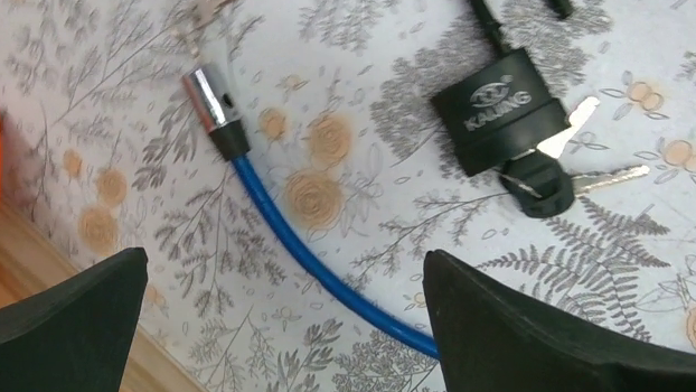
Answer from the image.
The distance from the camera to the key at <208, 3> is 12.1 inches.
The key at <208, 3> is positioned to the gripper's left.
The side offset from the fingertips to the lock at <501, 113> works out to 4.2 inches to the right.
Looking down the gripper's axis, the fingertips are behind the lock at <501, 113> by 4.1 inches.
